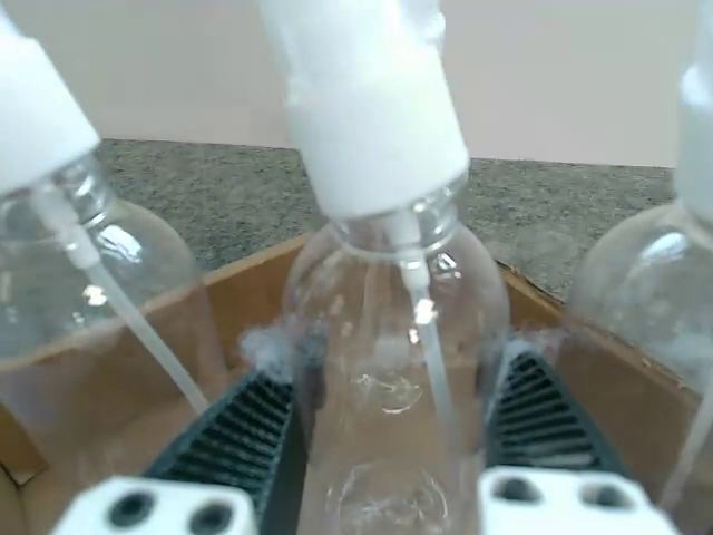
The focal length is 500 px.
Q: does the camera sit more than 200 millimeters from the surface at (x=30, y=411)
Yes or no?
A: no
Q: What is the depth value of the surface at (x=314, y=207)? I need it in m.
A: 0.271 meters from the camera.
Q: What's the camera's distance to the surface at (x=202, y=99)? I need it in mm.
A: The camera is 317 millimeters from the surface at (x=202, y=99).
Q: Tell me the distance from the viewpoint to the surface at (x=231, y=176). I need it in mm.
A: Approximately 301 millimeters.
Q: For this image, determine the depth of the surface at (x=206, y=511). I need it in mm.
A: Depth: 70 millimeters.
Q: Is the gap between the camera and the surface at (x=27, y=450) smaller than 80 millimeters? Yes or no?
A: no
